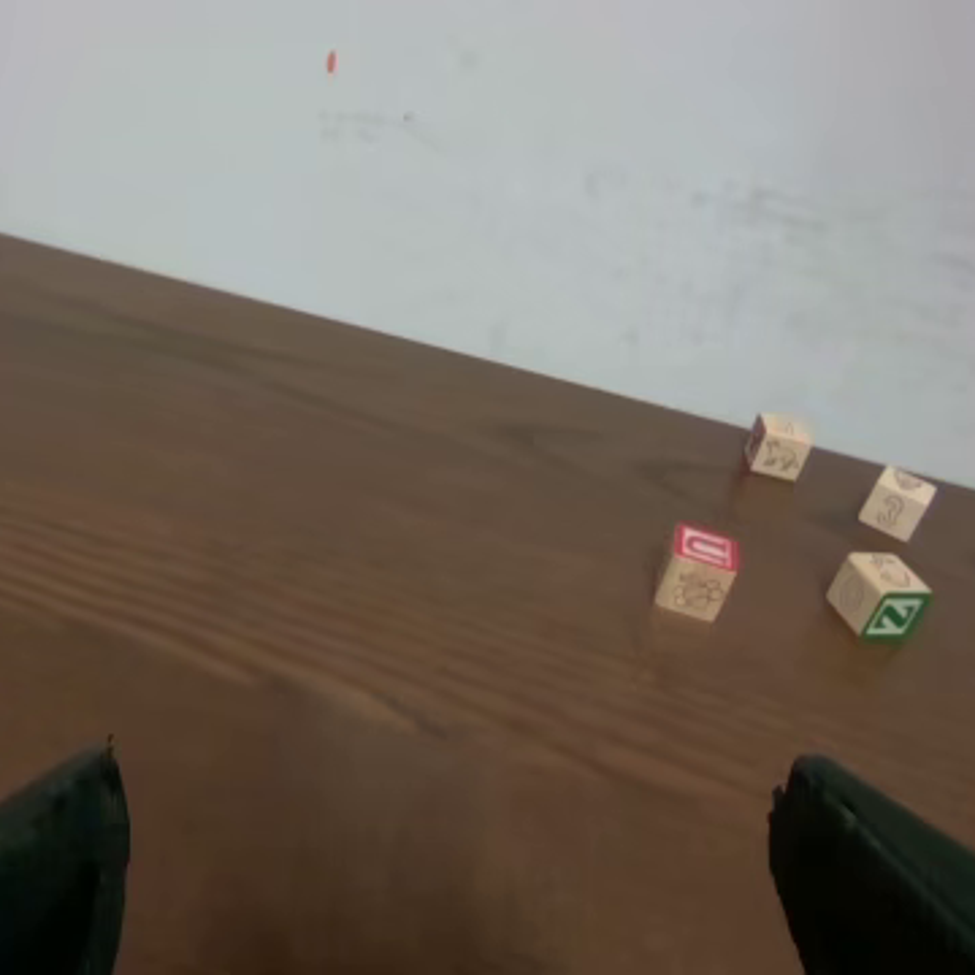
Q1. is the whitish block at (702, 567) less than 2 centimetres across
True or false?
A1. False.

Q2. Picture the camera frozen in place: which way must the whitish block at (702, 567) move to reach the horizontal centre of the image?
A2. Left.

